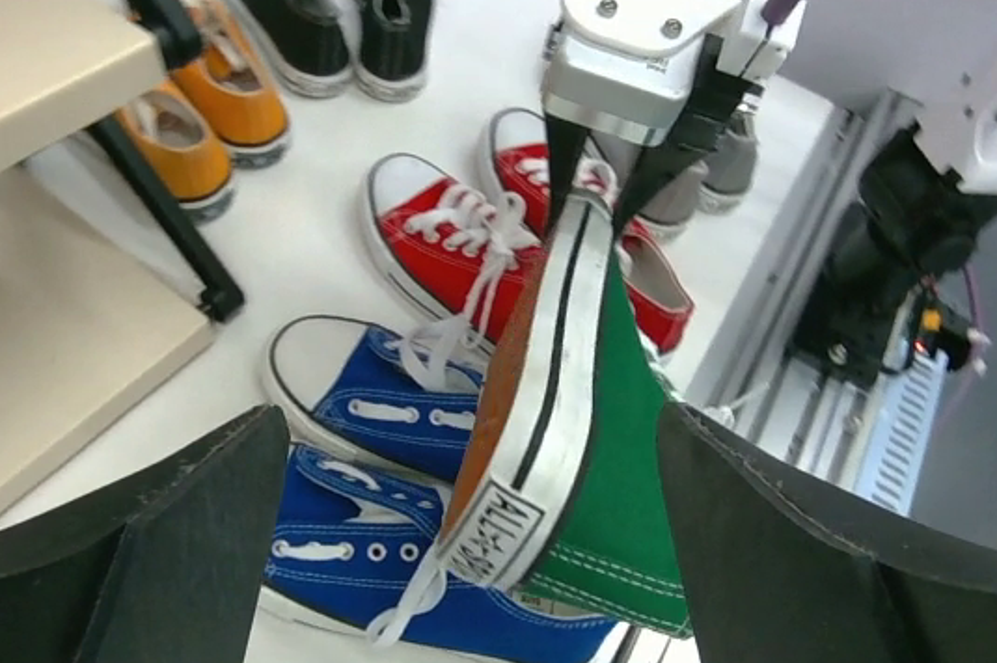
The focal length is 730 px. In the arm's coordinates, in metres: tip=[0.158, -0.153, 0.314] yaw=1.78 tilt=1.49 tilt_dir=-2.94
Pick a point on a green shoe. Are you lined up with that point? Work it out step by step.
Green shoe: pixel (556, 514)
Spot straight below the gripper: (436, 559)
Gap right in the picture ≈ 0.031 m
Gap up in the picture ≈ 0.005 m
Picture right, in the arm's axes = (cos(yaw), sin(yaw)) = (cos(1.78), sin(1.78)) = (-0.208, 0.978)
Picture up, in the arm's axes = (-sin(yaw), cos(yaw)) = (-0.978, -0.208)
Move = gap right · picture right + gap up · picture up = 0.031 · (-0.208, 0.978) + 0.005 · (-0.978, -0.208) = (-0.011, 0.029) m
Goal = tip + move = (0.158, -0.153) + (-0.011, 0.029) = (0.147, -0.124) m
Length of the move = √((-0.011)² + 0.029²) = 0.031 m
Lined up (within 0.02 m)? 0.031 ≥ 0.02, so no
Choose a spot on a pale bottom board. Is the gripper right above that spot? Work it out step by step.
Pale bottom board: pixel (13, 334)
Spot straight below the gripper: (436, 559)
Gap right in the picture ≈ -0.252 m
Gap up in the picture ≈ 0.183 m
Picture right, in the arm's axes = (cos(yaw), sin(yaw)) = (cos(1.78), sin(1.78)) = (-0.208, 0.978)
Picture up, in the arm's axes = (-sin(yaw), cos(yaw)) = (-0.978, -0.208)
Move = gap right · picture right + gap up · picture up = -0.252 · (-0.208, 0.978) + 0.183 · (-0.978, -0.208) = (-0.127, -0.285) m
Goal = tip + move = (0.158, -0.153) + (-0.127, -0.285) = (0.031, -0.438) m
Length of the move = √((-0.127)² + (-0.285)²) = 0.312 m
Lined up (within 0.02 m)? 0.312 ≥ 0.02, so no
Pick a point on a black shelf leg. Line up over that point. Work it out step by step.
Black shelf leg: pixel (220, 300)
Spot straight below the gripper: (436, 559)
Gap right in the picture ≈ -0.135 m
Gap up in the picture ≈ 0.225 m
Picture right, in the arm's axes = (cos(yaw), sin(yaw)) = (cos(1.78), sin(1.78)) = (-0.208, 0.978)
Picture up, in the arm's axes = (-sin(yaw), cos(yaw)) = (-0.978, -0.208)
Move = gap right · picture right + gap up · picture up = -0.135 · (-0.208, 0.978) + 0.225 · (-0.978, -0.208) = (-0.192, -0.179) m
Goal = tip + move = (0.158, -0.153) + (-0.192, -0.179) = (-0.034, -0.332) m
Length of the move = √((-0.192)² + (-0.179)²) = 0.262 m
Lined up before moving (within 0.02 m)? 0.262 ≥ 0.02, so no
